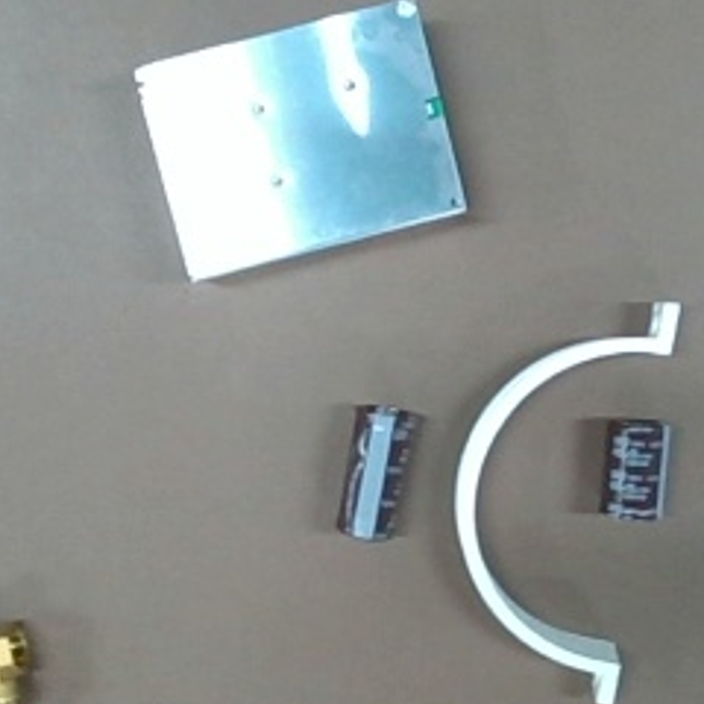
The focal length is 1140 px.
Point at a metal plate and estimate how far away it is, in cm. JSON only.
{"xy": [300, 139], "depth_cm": 51.5}
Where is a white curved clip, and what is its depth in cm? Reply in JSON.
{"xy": [588, 652], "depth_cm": 55.8}
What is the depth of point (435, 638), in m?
0.578
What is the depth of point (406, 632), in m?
0.577
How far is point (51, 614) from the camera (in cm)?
57.4
